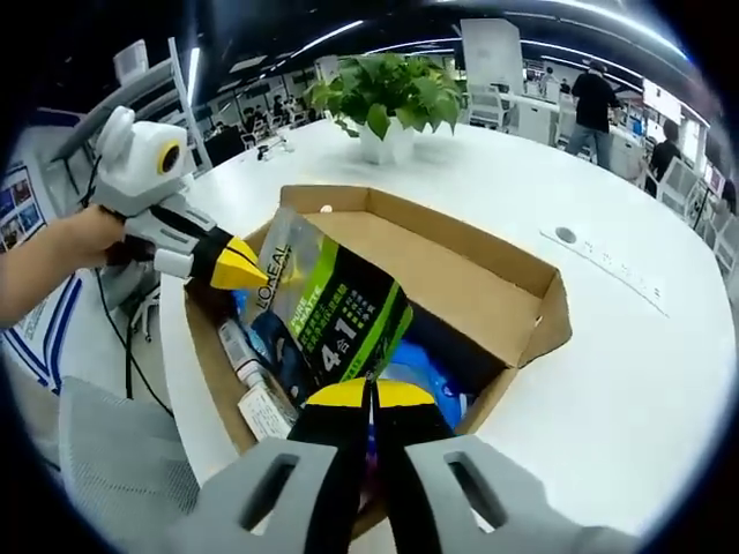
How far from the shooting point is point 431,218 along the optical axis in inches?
12.14

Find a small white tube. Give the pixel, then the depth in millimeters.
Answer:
(240, 352), 221 millimeters

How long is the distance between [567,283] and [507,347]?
204mm

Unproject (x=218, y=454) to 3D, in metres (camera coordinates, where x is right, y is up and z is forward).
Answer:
(-0.159, -0.190, 0.164)

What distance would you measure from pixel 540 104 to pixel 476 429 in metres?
3.194

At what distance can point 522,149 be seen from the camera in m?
0.586

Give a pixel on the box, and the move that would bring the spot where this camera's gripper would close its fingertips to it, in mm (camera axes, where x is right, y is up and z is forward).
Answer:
(497, 301), offset (103, 29, 70)

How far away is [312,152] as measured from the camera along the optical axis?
31.49 inches

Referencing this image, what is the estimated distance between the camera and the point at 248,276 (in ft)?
0.573

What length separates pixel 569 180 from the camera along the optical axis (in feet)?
1.397

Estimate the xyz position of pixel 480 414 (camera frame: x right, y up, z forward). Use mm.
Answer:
(58, -74, 101)

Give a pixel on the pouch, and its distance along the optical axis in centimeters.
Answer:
[329, 312], 14.8 centimeters

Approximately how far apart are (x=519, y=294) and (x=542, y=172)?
1.504 feet

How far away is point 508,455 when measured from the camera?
0.445 ft

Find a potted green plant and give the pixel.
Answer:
[390,97]

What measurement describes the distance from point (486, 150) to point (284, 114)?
6.111 m

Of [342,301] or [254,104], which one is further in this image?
[254,104]

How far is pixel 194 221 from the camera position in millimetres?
169

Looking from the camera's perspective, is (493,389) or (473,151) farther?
(473,151)

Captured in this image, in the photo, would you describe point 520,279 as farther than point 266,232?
No

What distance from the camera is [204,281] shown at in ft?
0.512
